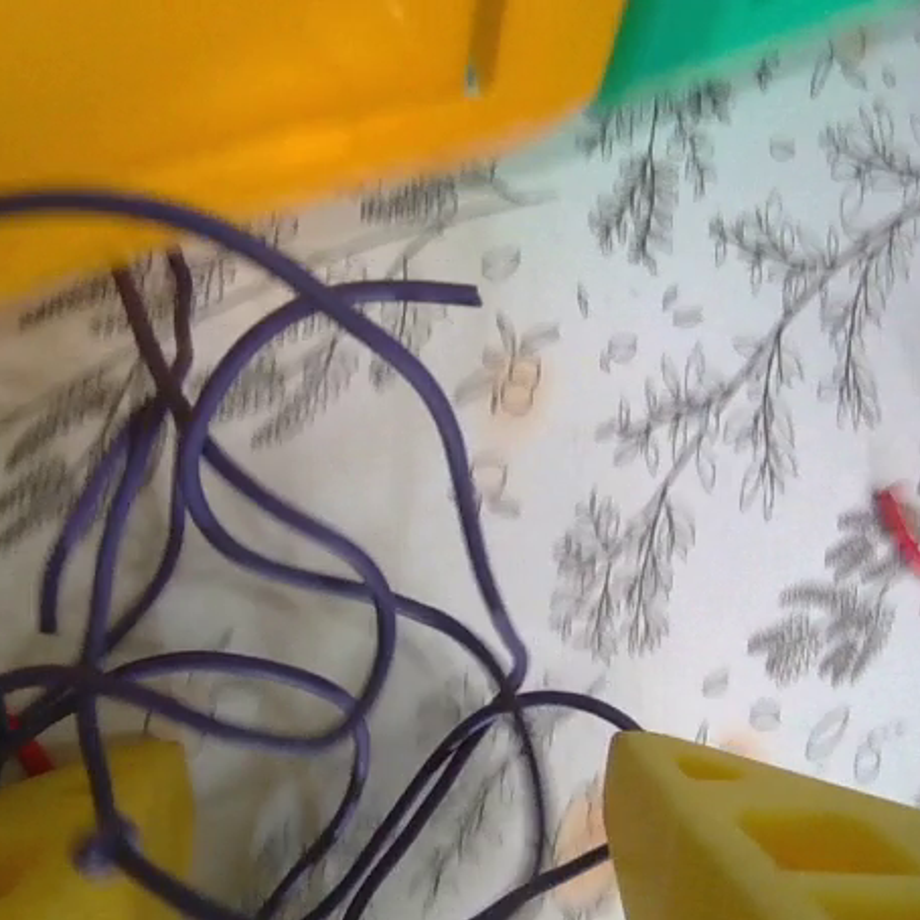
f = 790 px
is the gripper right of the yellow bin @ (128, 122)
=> yep
